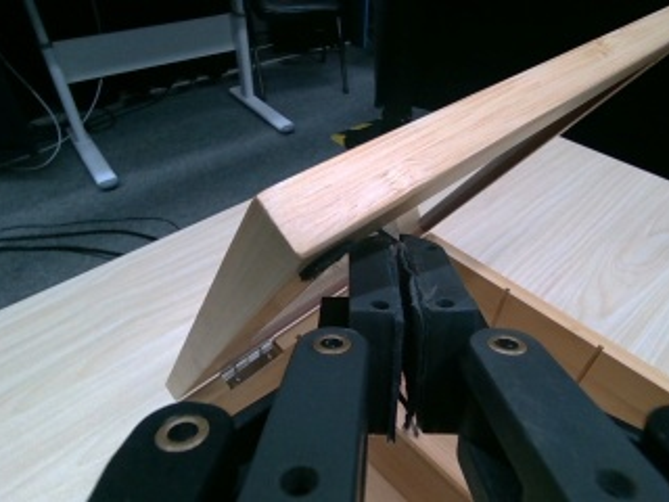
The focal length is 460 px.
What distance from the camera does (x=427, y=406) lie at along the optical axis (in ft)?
0.263

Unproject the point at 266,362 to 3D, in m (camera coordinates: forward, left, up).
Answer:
(0.280, 0.041, -0.069)

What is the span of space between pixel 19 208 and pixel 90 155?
301 mm

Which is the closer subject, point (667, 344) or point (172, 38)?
point (667, 344)

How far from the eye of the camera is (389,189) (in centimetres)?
8.6

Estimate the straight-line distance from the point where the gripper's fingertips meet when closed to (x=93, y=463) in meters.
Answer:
0.292

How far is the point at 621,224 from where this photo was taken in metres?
0.513

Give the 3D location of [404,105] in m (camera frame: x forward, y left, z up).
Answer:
(1.729, -0.270, 0.557)

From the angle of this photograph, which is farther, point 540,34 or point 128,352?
point 540,34

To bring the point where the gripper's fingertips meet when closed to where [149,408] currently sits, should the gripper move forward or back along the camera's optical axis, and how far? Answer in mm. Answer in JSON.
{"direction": "forward", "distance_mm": 222}

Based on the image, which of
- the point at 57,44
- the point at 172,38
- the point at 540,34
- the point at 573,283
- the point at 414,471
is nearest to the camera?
the point at 414,471

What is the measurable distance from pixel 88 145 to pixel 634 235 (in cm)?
182.0

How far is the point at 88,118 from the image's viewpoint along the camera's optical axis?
200.4cm

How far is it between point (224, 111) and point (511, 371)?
7.341ft

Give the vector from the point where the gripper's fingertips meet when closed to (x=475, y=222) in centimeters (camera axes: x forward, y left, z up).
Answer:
(39.8, -14.7, 4.0)

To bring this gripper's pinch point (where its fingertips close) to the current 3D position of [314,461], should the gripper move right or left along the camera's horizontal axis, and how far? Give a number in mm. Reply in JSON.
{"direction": "left", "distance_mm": 17}

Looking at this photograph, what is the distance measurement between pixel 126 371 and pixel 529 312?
30.8cm

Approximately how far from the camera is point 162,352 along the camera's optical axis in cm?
37.3

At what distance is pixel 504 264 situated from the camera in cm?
45.8

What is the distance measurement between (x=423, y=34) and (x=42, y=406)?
152.4cm

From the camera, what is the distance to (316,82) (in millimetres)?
2457

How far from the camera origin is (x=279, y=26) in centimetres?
267.7

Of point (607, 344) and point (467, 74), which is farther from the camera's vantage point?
point (467, 74)

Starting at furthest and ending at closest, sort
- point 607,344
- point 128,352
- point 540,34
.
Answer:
point 540,34 > point 128,352 > point 607,344

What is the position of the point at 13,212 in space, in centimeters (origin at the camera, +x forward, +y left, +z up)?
(152.0, 104.8, 12.7)

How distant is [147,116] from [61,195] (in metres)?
0.645

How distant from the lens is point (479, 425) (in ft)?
0.232
